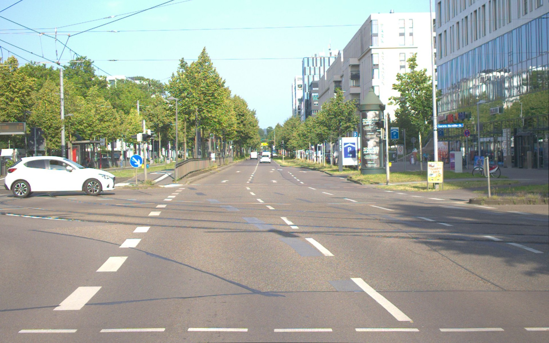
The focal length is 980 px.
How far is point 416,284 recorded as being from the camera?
36.3 feet

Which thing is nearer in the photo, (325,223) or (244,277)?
(244,277)

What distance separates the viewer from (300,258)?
534 inches

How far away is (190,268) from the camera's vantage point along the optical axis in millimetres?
12442

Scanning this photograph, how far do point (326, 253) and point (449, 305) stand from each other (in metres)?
4.66

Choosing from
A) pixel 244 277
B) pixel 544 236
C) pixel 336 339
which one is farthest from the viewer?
pixel 544 236

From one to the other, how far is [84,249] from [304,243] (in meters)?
3.40

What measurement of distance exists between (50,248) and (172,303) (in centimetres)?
619

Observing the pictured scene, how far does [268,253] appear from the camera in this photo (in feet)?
46.6

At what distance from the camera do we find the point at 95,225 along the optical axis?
789 inches

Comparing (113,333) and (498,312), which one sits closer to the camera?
(113,333)

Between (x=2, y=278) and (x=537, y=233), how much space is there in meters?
9.72

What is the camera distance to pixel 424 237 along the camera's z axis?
54.9 feet

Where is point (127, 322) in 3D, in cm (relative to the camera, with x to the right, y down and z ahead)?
(-130, 137, 876)

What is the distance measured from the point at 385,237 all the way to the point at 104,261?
216 inches

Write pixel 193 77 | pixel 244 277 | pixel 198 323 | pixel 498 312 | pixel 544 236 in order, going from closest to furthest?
pixel 198 323, pixel 498 312, pixel 244 277, pixel 544 236, pixel 193 77

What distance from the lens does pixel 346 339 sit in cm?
789

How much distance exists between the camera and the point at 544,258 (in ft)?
44.1

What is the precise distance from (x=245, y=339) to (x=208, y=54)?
224ft

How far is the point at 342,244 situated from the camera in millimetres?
15112

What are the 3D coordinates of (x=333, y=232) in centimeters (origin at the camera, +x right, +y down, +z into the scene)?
(111, 117, 1780)

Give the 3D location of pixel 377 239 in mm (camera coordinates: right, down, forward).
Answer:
(1743, 1173, 16255)
